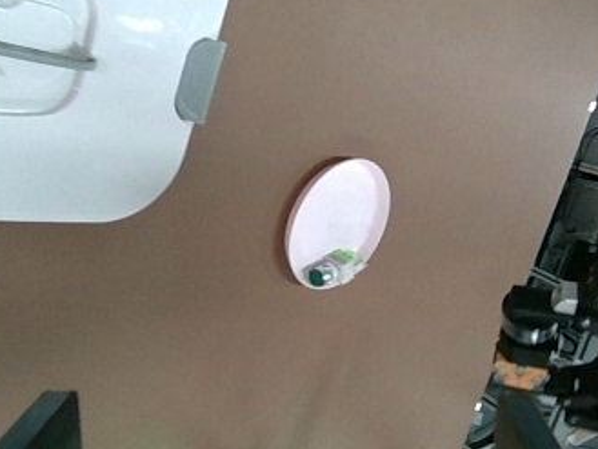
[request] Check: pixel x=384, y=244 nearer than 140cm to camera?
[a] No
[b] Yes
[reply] b
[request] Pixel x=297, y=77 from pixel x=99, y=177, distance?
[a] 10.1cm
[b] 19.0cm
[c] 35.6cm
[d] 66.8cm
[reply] c
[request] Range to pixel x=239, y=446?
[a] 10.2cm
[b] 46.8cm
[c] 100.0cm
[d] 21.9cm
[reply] c
